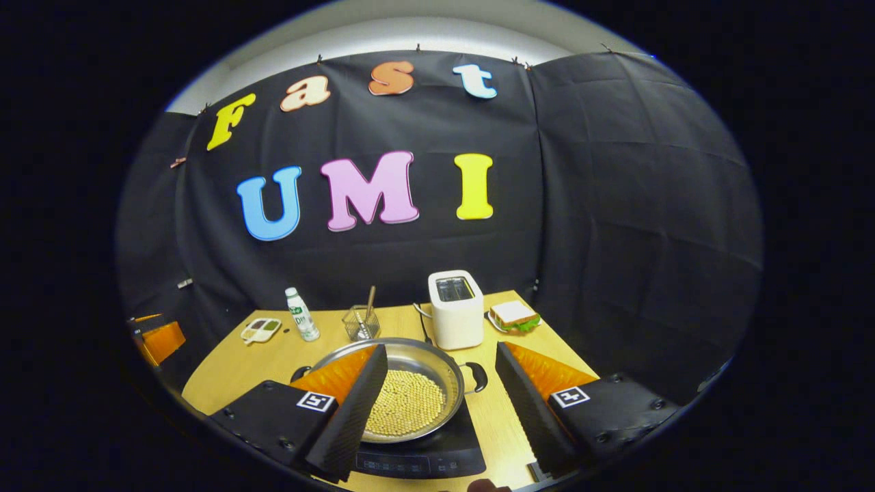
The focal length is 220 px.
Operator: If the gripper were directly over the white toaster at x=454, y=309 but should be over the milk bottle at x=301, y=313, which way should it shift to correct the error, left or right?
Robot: left
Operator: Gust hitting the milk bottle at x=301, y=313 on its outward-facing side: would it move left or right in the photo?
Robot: right
